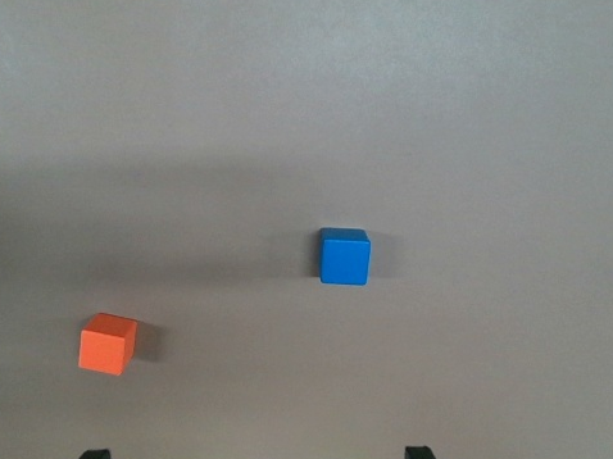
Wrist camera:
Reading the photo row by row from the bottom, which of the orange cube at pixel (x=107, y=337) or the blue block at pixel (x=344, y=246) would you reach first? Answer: the orange cube
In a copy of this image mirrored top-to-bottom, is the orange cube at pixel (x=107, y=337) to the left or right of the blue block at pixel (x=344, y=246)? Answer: left
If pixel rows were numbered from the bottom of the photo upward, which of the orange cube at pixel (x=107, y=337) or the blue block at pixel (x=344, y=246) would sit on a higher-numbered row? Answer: the blue block
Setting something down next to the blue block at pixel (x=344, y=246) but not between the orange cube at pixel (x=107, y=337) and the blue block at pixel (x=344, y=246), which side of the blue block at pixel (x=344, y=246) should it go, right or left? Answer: right
